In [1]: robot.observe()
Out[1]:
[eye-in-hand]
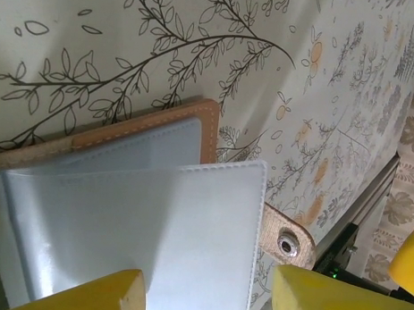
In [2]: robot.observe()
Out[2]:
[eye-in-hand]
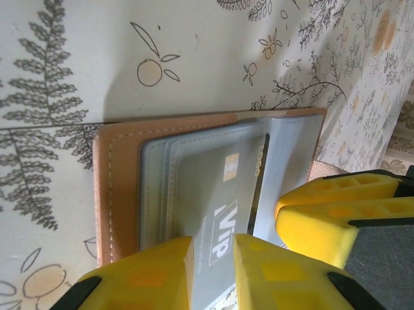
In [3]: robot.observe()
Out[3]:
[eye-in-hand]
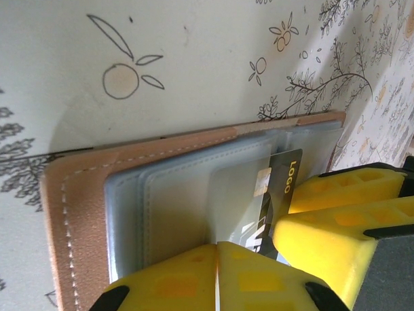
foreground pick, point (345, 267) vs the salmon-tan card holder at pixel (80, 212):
salmon-tan card holder at pixel (80, 212)
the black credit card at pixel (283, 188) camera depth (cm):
11.8
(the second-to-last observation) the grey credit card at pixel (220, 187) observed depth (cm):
10.2
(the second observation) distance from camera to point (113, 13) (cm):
6.2
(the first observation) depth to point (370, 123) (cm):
34.8
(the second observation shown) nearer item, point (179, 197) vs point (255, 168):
point (179, 197)
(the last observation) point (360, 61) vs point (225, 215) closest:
point (225, 215)
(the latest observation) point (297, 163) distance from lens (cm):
11.9
